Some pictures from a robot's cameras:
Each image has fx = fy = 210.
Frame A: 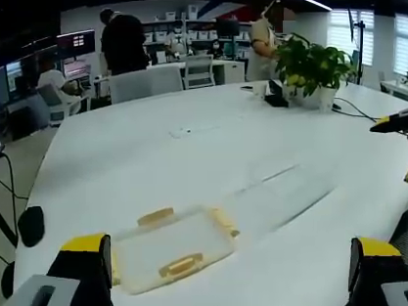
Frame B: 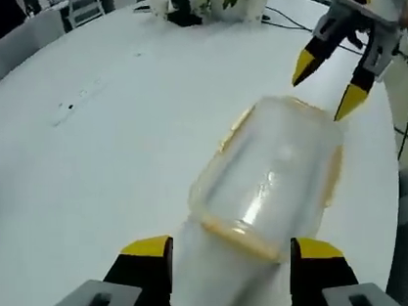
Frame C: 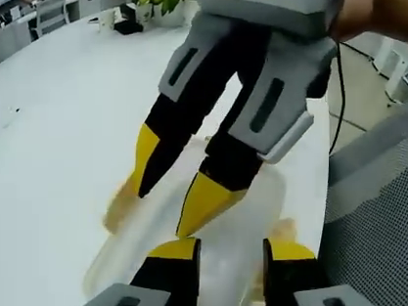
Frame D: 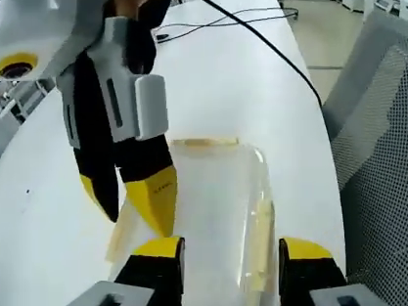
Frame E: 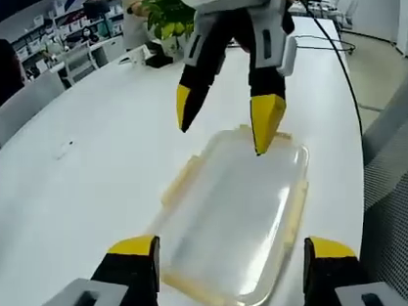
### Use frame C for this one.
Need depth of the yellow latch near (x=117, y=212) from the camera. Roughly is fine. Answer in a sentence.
Its depth is about 21cm.

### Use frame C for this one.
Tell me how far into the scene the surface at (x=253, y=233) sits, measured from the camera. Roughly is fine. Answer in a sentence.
I'd estimate 21cm.

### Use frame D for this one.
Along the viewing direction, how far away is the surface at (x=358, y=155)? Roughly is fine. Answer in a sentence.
I'd say 21cm.

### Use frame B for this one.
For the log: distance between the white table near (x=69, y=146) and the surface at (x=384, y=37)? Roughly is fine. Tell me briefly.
Somewhere around 44cm.

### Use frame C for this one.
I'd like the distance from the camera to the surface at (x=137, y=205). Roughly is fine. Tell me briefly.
About 22cm.

